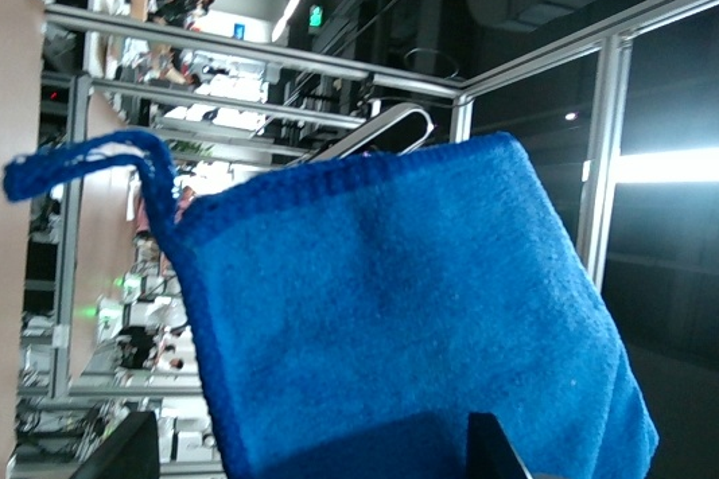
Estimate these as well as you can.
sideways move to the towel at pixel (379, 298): 2.0 centimeters to the right
